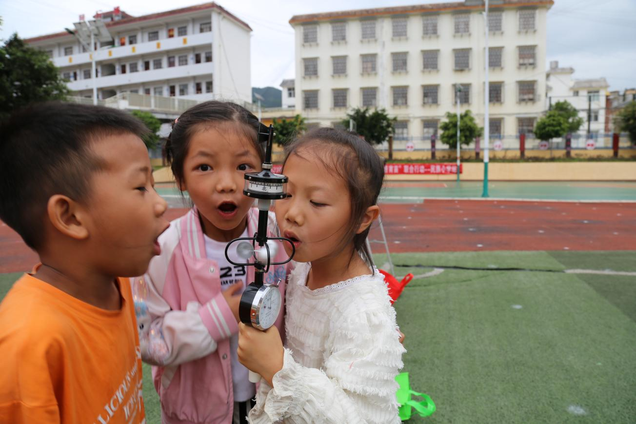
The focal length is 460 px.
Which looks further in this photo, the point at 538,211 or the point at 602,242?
the point at 538,211

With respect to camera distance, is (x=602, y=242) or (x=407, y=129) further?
(x=407, y=129)

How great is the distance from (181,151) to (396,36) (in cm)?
3659

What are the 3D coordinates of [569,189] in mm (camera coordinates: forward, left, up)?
(18828, -10400, 928)

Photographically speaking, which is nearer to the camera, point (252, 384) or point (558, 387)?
point (252, 384)

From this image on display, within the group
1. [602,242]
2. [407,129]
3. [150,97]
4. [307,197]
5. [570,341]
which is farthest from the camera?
[407,129]

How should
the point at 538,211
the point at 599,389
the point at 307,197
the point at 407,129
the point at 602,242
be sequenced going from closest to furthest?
the point at 307,197, the point at 599,389, the point at 602,242, the point at 538,211, the point at 407,129

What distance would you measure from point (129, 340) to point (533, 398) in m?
2.53

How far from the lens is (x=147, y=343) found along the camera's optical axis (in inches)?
52.0

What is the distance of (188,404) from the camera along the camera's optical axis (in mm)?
1441

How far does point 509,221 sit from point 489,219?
0.45 metres

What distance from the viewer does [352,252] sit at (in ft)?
4.38

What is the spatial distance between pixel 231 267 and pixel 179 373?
1.23 ft

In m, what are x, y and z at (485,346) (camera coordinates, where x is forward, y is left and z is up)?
(3.48, -1.28, -1.03)

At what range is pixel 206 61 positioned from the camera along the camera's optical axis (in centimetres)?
3647

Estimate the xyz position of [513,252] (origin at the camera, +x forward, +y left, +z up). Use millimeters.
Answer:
(6758, -2907, -594)

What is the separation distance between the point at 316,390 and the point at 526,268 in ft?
17.7

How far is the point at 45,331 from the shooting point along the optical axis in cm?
86

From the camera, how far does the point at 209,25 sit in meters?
36.5

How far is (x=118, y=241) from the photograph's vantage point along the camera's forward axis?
1.02 metres

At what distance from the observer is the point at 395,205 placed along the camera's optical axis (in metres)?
13.2

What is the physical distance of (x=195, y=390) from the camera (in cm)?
144

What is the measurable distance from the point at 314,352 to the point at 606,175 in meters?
29.1
